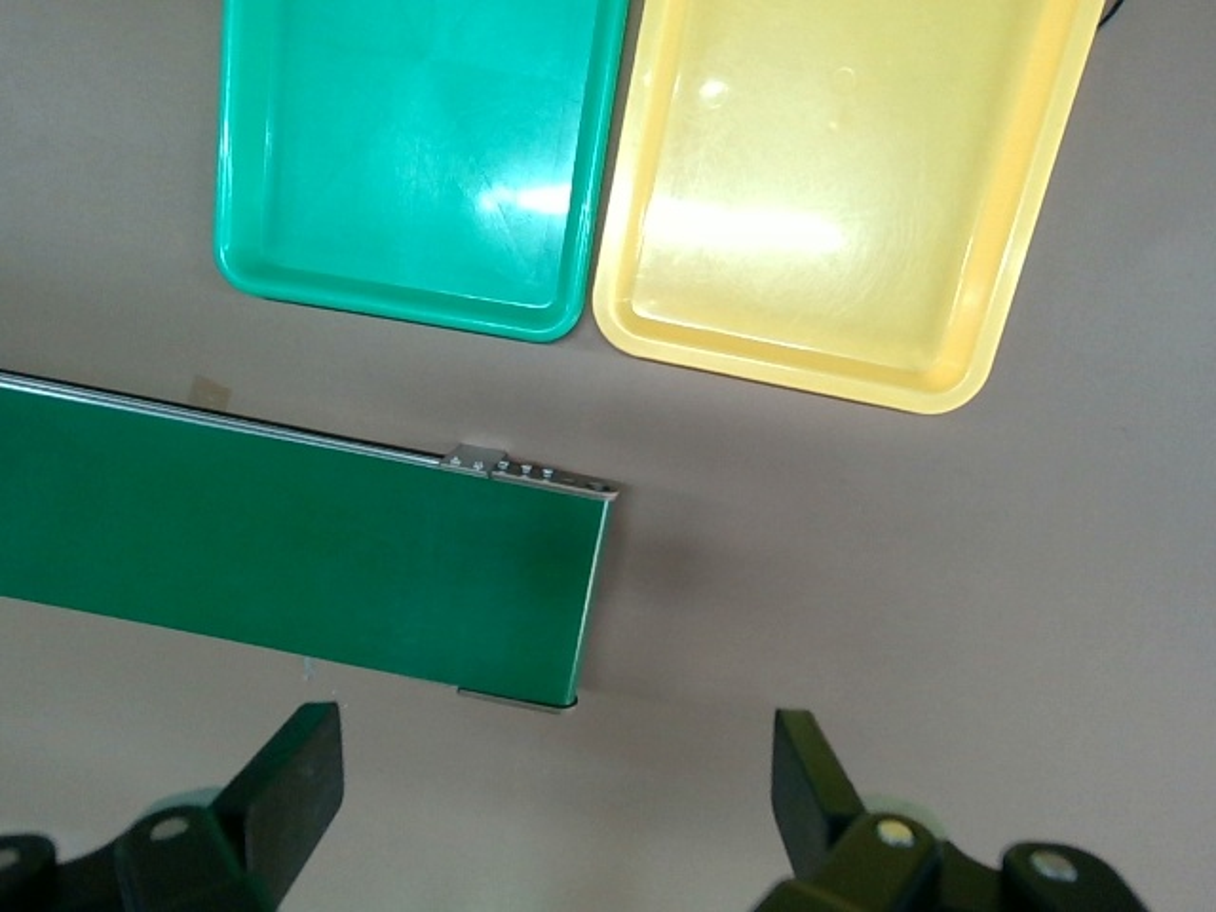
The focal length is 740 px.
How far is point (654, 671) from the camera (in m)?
0.567
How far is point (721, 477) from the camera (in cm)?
53.0
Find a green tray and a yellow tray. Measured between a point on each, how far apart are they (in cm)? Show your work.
Green tray: pixel (411, 156), depth ~ 49.4 cm
Yellow tray: pixel (833, 162), depth ~ 47.9 cm
Difference in the image plane ~ 28.0 cm
Depth difference = 49.4 - 47.9 = 1.5 cm
Straight-line distance = sqrt(difference in the image plane**2 + depth difference**2) = sqrt(28.0**2 + 1.5**2) = 28.0 cm
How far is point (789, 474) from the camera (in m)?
0.527
